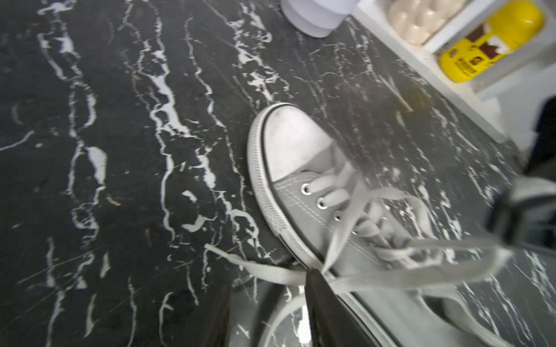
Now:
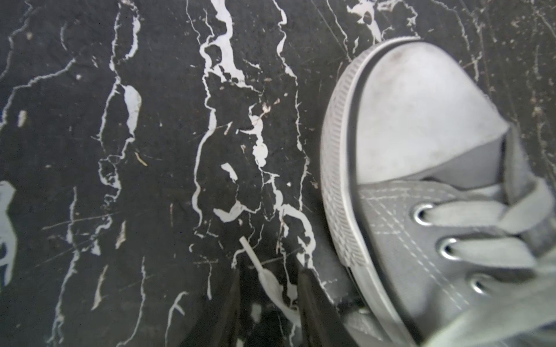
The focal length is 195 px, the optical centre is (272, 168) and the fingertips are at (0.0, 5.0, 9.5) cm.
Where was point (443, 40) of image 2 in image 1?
[304, 98]
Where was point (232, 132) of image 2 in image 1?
[186, 169]
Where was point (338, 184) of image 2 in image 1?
[262, 184]
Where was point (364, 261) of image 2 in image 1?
[285, 224]
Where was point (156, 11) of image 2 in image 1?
[108, 89]
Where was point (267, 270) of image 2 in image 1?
[233, 254]
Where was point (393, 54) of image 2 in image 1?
[275, 112]
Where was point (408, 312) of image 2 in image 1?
[313, 245]
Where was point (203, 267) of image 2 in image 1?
[181, 269]
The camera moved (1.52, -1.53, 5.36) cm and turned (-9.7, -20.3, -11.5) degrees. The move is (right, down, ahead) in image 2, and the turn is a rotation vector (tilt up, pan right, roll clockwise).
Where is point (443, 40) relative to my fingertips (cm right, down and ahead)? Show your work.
Match in image 1: (304, 98)
Lens distortion: small
Corrected for the turn = (304, 98) rotated by (9.7, 20.3, 11.5) degrees = (411, 61)
Parallax in x = 411 - 443 = -32 px
Pixels from centre = 411 - 272 = 139 px
Depth = (focal length * move right - pixels from centre * move ahead) / parallax = (195 * 1.52 - 139 * 5.36) / (-32) = (296.4 - 745.04) / (-32) = -448.64 / (-32) = 14.0 cm
Right of the camera ≈ 12.4 cm
Down from the camera ≈ -8.7 cm
From the fingertips = (right, down, depth) - fingertips = (12.4, -8.7, 14.0) - (0.0, 5.0, 9.5) = (12.4, -13.7, 4.5) cm
Between the fingers? no
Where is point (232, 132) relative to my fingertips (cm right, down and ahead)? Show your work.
Match in image 1: (186, 169)
Lens distortion: small
Corrected for the turn = (186, 169) rotated by (9.7, 20.3, 11.5) degrees = (264, 127)
Parallax in x = 264 - 232 = 32 px
Pixels from centre = 264 - 272 = -8 px
Depth = (focal length * move right - pixels from centre * move ahead) / parallax = (195 * 1.52 - (-8) * 5.36) / 32 = (296.4 - (-42.88)) / 32 = 339.28 / 32 = 10.6 cm
Right of the camera ≈ -2.2 cm
Down from the camera ≈ -1.8 cm
From the fingertips = (right, down, depth) - fingertips = (-2.2, -1.8, 10.6) - (0.0, 5.0, 9.5) = (-2.2, -6.8, 1.1) cm
Between the fingers? no
